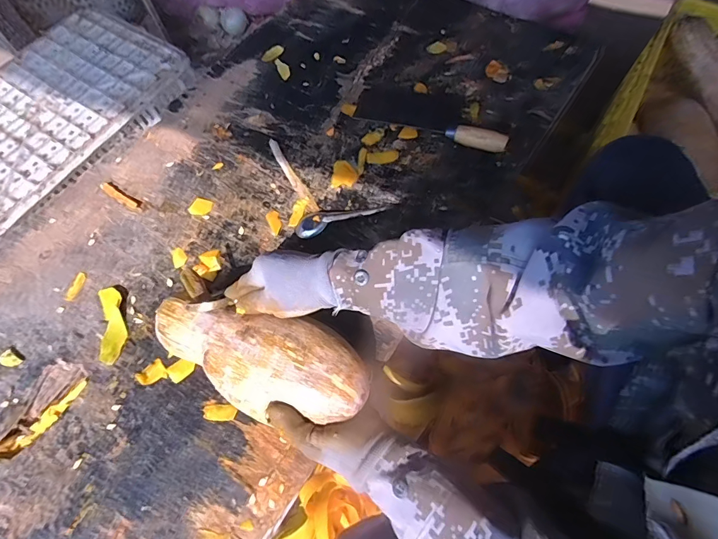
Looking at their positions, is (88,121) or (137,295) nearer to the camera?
(137,295)

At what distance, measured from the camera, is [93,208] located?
65.1cm

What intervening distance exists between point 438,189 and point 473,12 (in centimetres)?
48.0

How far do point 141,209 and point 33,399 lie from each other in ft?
1.015

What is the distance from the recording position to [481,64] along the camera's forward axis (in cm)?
74.8

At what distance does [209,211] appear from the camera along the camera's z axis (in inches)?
24.93

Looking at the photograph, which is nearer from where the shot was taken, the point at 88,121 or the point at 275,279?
the point at 275,279

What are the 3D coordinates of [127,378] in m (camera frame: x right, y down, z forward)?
(-0.316, 0.149, 0.534)

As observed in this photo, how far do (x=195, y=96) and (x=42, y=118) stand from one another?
1.014 feet

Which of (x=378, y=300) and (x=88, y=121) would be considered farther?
(x=88, y=121)

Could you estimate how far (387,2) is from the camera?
33.34 inches

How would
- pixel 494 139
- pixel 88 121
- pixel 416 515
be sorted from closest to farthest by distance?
pixel 416 515 → pixel 494 139 → pixel 88 121

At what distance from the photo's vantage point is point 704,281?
23.8 centimetres

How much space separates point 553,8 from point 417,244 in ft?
4.257

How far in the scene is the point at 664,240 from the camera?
0.258m

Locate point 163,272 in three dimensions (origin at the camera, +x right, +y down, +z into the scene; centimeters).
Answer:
(-29.7, 0.4, 59.4)

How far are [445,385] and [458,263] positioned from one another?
1.029 ft

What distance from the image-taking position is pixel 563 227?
1.068 feet

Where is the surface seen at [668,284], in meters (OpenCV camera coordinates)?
(0.201, 0.010, 0.254)

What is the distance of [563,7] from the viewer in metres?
1.226

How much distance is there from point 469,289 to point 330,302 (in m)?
0.138

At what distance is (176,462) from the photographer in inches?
19.17

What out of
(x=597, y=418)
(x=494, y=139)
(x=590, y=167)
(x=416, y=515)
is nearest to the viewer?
(x=416, y=515)
